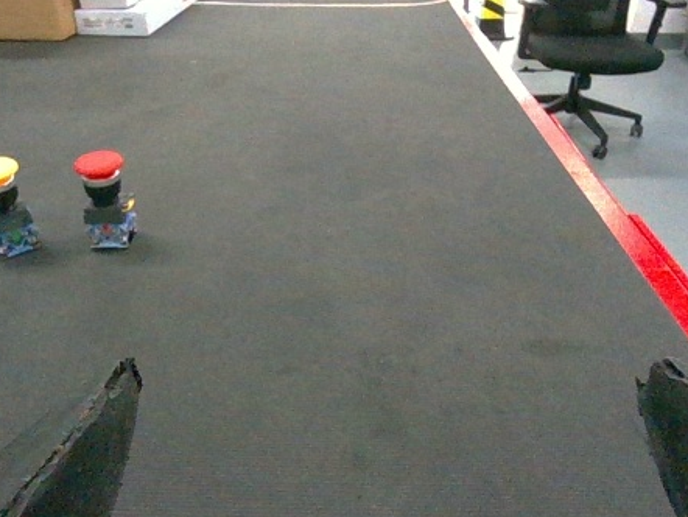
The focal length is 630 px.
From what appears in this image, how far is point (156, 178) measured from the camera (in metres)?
0.65

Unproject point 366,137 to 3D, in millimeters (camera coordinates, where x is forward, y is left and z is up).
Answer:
(764, -27, 148)

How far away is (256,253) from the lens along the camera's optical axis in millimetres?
532

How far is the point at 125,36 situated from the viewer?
115.2 centimetres

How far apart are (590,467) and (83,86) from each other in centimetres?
85.2

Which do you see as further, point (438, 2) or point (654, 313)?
point (438, 2)

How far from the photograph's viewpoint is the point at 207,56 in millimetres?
1050

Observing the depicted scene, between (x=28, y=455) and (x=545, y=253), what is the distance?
0.52 metres

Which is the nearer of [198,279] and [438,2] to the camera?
[198,279]

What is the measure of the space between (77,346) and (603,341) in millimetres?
367

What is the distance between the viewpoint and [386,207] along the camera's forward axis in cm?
61.2

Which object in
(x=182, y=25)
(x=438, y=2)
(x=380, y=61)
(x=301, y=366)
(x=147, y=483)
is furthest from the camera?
(x=438, y=2)

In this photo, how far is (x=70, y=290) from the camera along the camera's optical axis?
481mm

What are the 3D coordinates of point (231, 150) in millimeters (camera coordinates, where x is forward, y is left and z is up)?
(726, 132, 127)

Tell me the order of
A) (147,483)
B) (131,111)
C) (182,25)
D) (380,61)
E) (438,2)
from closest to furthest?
(147,483) < (131,111) < (380,61) < (182,25) < (438,2)

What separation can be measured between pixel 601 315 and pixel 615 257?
9.3cm

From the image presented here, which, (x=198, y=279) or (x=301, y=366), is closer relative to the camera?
(x=301, y=366)

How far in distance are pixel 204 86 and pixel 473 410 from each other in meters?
0.69

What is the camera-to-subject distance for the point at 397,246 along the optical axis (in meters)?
0.55

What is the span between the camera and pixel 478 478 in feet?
1.14

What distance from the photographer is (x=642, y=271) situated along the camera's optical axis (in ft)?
1.73

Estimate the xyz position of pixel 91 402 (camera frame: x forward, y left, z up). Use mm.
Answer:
(86, 35, -20)

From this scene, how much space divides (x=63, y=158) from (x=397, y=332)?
462 mm
